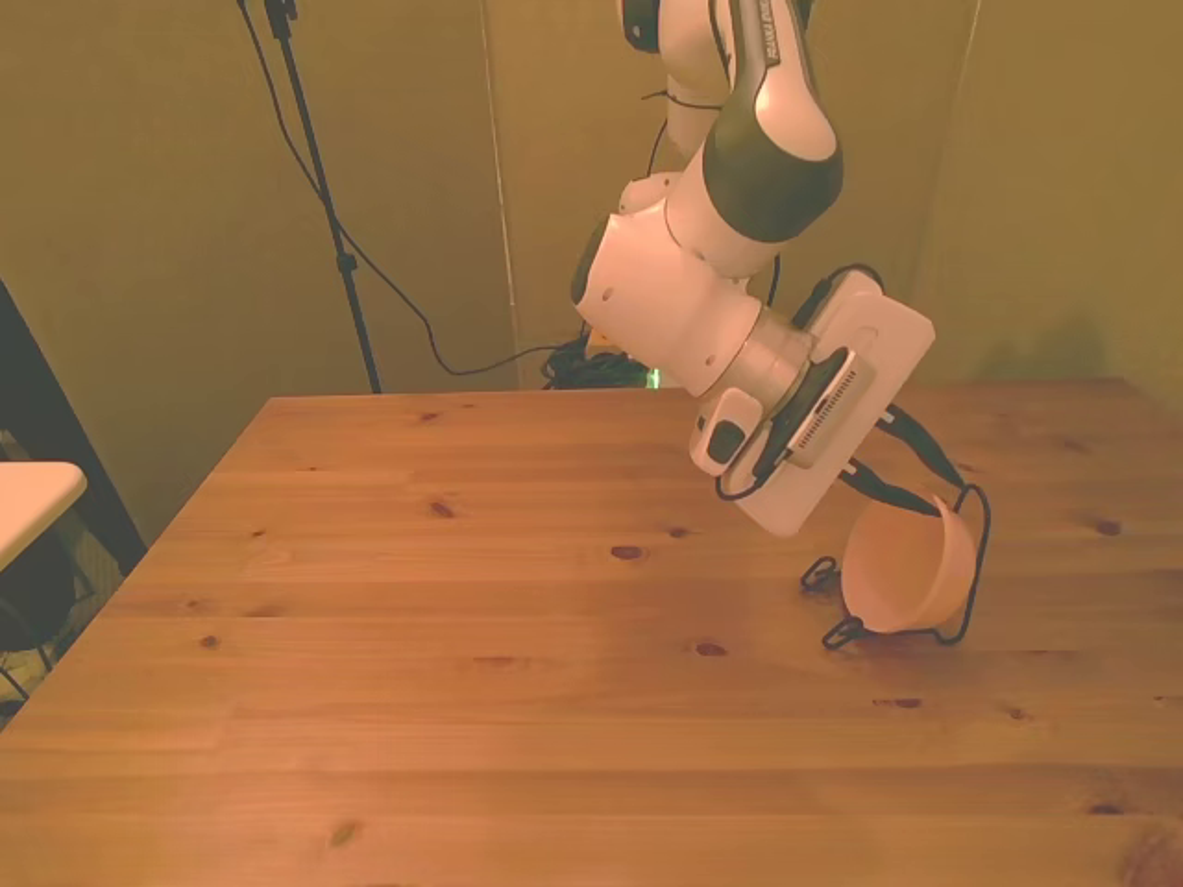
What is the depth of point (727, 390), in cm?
52.9
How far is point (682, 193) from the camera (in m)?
0.54
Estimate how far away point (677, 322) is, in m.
0.51
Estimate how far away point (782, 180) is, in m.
0.47
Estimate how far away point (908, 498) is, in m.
0.57
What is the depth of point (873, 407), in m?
0.55
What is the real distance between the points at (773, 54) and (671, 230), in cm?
13.8
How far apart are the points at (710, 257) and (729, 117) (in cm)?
9.8
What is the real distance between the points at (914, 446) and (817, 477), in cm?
7.8
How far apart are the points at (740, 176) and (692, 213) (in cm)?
5.8
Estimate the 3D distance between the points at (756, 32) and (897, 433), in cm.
31.4
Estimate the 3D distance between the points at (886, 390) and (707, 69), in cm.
32.4
